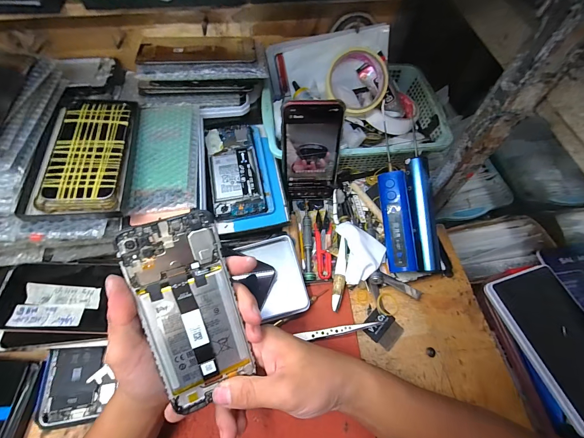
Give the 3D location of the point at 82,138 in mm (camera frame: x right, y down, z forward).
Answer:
(-252, -96, 344)

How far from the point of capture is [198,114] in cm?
40.6

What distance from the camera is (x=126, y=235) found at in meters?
0.211

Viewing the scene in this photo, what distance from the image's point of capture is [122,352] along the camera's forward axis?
21.1 centimetres

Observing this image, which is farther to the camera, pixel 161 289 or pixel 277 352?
pixel 277 352

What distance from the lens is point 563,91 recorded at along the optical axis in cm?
23.0

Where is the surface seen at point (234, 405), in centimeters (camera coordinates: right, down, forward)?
(-4.7, 15.3, 22.8)

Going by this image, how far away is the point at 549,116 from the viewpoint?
0.246 metres

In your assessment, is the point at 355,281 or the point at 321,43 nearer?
the point at 355,281

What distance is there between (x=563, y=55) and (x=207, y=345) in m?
0.360

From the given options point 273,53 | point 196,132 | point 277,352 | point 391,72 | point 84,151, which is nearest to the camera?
point 277,352

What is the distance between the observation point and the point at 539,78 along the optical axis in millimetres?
226

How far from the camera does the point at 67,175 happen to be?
1.045 feet

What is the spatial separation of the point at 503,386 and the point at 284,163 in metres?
0.374

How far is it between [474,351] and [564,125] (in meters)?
0.260

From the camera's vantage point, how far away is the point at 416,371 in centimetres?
32.1

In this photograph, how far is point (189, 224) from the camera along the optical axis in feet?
0.738

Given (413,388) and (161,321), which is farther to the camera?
(413,388)

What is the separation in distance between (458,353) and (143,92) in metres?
0.545

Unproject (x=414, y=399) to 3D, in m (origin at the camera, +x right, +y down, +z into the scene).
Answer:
(0.113, 0.166, 0.253)

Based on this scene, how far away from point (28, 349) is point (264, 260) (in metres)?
0.281

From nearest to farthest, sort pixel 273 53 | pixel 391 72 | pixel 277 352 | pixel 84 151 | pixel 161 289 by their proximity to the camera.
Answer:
pixel 161 289
pixel 277 352
pixel 84 151
pixel 273 53
pixel 391 72

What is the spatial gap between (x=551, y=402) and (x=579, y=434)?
0.033 meters
